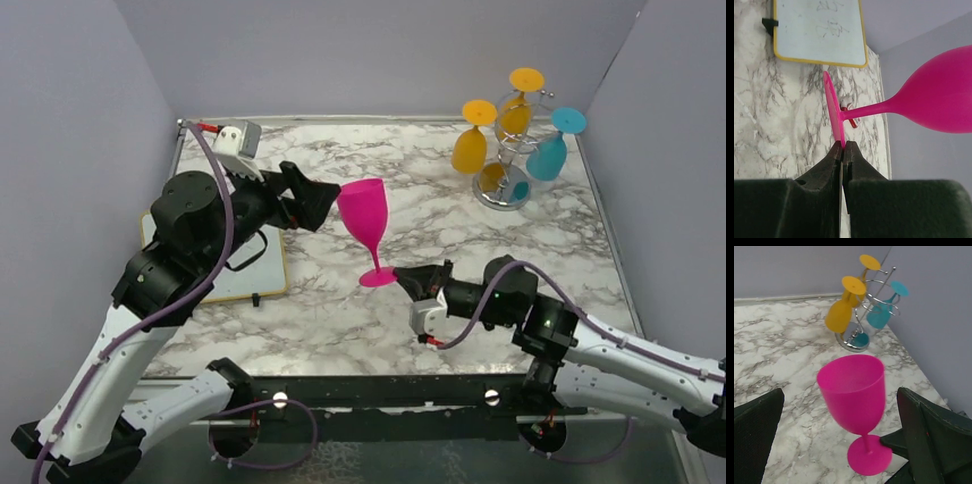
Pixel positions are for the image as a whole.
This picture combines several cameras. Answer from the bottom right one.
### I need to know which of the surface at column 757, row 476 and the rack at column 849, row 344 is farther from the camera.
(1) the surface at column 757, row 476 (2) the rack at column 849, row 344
2

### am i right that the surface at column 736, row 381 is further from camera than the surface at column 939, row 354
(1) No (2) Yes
1

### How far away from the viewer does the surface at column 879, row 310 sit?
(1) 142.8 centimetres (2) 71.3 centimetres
2

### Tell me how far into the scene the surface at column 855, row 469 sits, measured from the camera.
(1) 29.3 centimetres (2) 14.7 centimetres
1

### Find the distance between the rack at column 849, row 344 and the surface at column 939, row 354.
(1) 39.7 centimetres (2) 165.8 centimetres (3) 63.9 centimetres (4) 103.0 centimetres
1

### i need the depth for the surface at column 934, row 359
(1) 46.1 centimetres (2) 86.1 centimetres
2

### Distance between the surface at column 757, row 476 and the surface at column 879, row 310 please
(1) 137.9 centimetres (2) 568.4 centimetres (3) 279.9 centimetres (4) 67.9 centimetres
4

